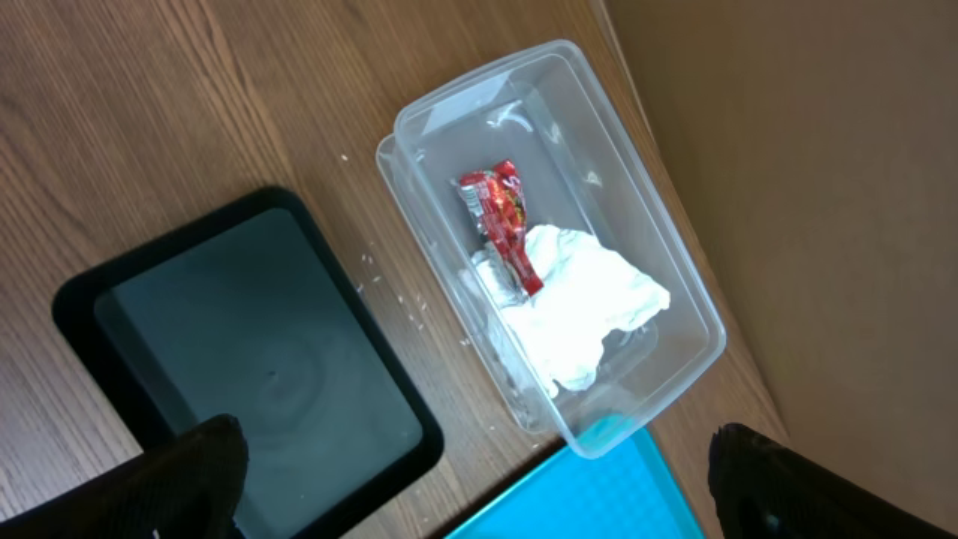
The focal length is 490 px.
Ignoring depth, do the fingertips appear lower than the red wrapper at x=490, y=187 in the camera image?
yes
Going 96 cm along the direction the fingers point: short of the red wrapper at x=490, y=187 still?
no
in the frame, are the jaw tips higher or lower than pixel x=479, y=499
higher
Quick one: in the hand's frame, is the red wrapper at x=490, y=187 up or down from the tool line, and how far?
6.4 cm down
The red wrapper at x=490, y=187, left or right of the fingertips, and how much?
0.8 cm right
